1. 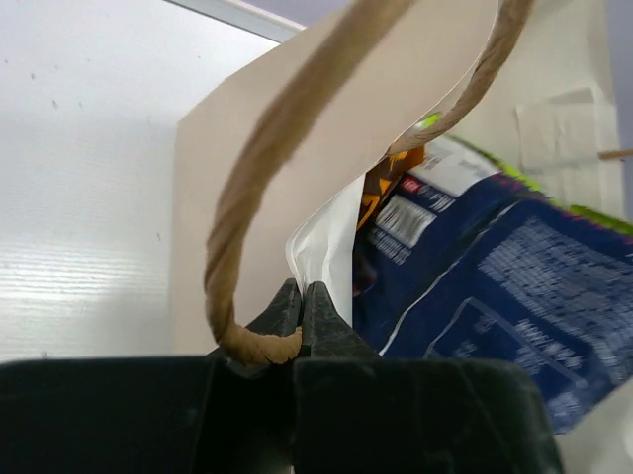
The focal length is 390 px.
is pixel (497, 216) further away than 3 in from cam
yes

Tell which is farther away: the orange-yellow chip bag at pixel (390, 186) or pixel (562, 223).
The orange-yellow chip bag at pixel (390, 186) is the more distant one.

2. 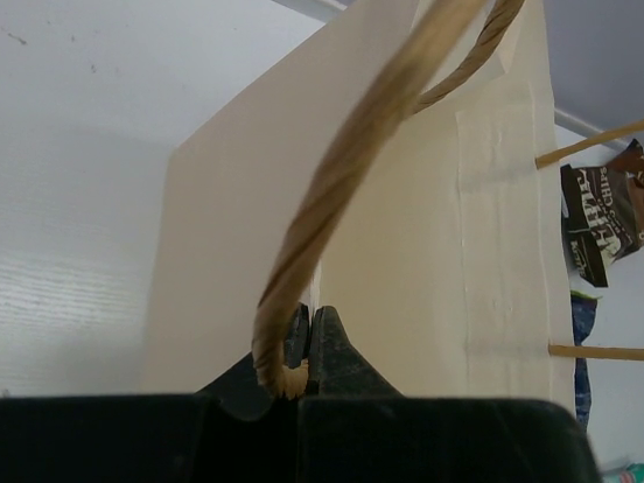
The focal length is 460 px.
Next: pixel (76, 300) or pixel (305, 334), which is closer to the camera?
Pretty sure it's pixel (305, 334).

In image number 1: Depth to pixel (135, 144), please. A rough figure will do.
The camera is 14 in from pixel (135, 144).

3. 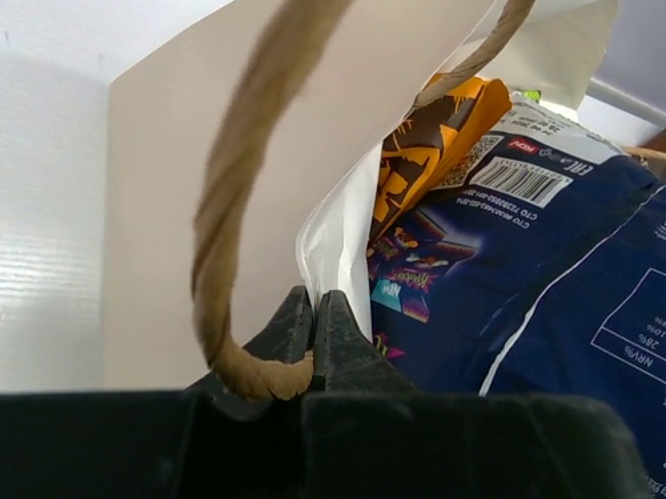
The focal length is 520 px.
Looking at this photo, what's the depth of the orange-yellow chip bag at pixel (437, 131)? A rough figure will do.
The camera is 9 in from the orange-yellow chip bag at pixel (437, 131).

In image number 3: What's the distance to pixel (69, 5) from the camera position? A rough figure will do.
14 in.

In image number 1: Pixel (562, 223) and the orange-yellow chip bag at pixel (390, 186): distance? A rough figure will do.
I get 3 in.

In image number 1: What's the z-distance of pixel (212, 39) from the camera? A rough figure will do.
I'd say 16 in.

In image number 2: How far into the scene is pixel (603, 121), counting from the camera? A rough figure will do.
28 in or so.

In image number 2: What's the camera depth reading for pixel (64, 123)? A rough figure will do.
Roughly 15 in.

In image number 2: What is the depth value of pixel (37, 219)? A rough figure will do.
14 in, roughly.

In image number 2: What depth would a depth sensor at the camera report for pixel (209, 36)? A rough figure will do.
Approximately 18 in.

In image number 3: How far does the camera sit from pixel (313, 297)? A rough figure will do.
Close to 5 in.

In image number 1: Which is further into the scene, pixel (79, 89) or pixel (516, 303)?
Pixel (79, 89) is more distant.

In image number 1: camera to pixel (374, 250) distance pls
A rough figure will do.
Depth: 8 in.

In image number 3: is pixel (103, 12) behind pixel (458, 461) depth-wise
yes

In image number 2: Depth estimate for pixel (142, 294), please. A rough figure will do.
Pixel (142, 294) sits about 15 in away.

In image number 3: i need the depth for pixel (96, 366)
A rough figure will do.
13 in.

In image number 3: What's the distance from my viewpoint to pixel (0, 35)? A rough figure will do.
That's 13 in.

